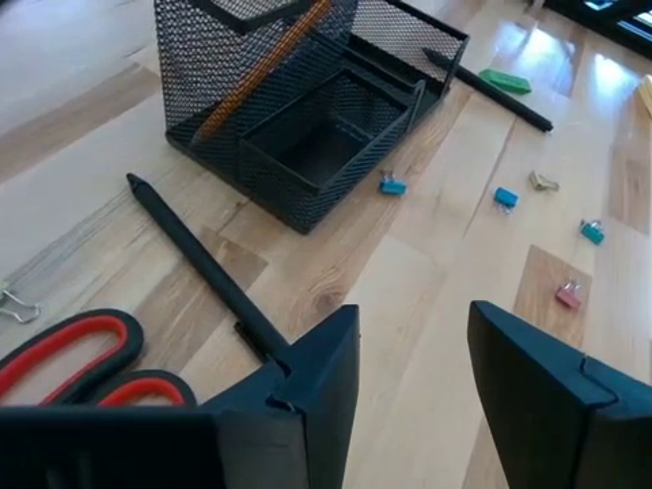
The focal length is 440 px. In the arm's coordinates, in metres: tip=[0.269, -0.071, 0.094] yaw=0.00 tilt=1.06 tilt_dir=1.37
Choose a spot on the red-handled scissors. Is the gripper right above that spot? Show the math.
Red-handled scissors: at (103, 387)
Going straight down, the gripper lands at: (319, 440)
Offset right in the picture ≈ -0.088 m
Offset up in the picture ≈ 0.011 m
Picture right, in the arm's axes = (cos(yaw), sin(yaw)) = (cos(0.00), sin(0.00)) = (1.000, 0.000)
Picture up, in the arm's axes = (-sin(yaw), cos(yaw)) = (0.000, 1.000)
Move = offset right × picture right + offset up × picture up = -0.088 × (1.000, 0.000) + 0.011 × (0.000, 1.000) = (-0.088, 0.011) m
New position = tip + move = (0.269, -0.071) + (-0.088, 0.011) = (0.181, -0.060) m
Distance to move = √((-0.088)² + 0.011²) = 0.089 m
Lined up (within 0.02 m)? 0.089 ≥ 0.02, so no
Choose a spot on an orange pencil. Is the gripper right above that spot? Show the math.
Orange pencil: at (299, 29)
Going straight down, the gripper lands at: (319, 440)
Offset right in the picture ≈ -0.045 m
Offset up in the picture ≈ 0.176 m
Picture right, in the arm's axes = (cos(yaw), sin(yaw)) = (cos(0.00), sin(0.00)) = (1.000, 0.000)
Picture up, in the arm's axes = (-sin(yaw), cos(yaw)) = (0.000, 1.000)
Move = offset right × picture right + offset up × picture up = -0.045 × (1.000, 0.000) + 0.176 × (0.000, 1.000) = (-0.045, 0.176) m
New position = tip + move = (0.269, -0.071) + (-0.045, 0.176) = (0.224, 0.105) m
Distance to move = √((-0.045)² + 0.176²) = 0.182 m
Lined up (within 0.02 m)? 0.182 ≥ 0.02, so no
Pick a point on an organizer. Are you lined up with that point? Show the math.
Organizer: at (302, 82)
Going straight down, the gripper lands at: (319, 440)
Offset right in the picture ≈ -0.038 m
Offset up in the picture ≈ 0.187 m
Picture right, in the arm's axes = (cos(yaw), sin(yaw)) = (cos(0.00), sin(0.00)) = (1.000, 0.000)
Picture up, in the arm's axes = (-sin(yaw), cos(yaw)) = (0.000, 1.000)
Move = offset right × picture right + offset up × picture up = -0.038 × (1.000, 0.000) + 0.187 × (0.000, 1.000) = (-0.038, 0.187) m
New position = tip + move = (0.269, -0.071) + (-0.038, 0.187) = (0.231, 0.116) m
Distance to move = √((-0.038)² + 0.187²) = 0.191 m
Lined up (within 0.02 m)? 0.191 ≥ 0.02, so no
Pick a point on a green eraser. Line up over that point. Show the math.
Green eraser: at (507, 82)
Going straight down, the gripper lands at: (319, 440)
Offset right in the picture ≈ 0.146 m
Offset up in the picture ≈ 0.326 m
Picture right, in the arm's axes = (cos(yaw), sin(yaw)) = (cos(0.00), sin(0.00)) = (1.000, 0.000)
Picture up, in the arm's axes = (-sin(yaw), cos(yaw)) = (0.000, 1.000)
Move = offset right × picture right + offset up × picture up = 0.146 × (1.000, 0.000) + 0.326 × (0.000, 1.000) = (0.146, 0.326) m
New position = tip + move = (0.269, -0.071) + (0.146, 0.326) = (0.415, 0.255) m
Distance to move = √(0.146² + 0.326²) = 0.357 m
Lined up already (within 0.02 m)? 0.357 ≥ 0.02, so no
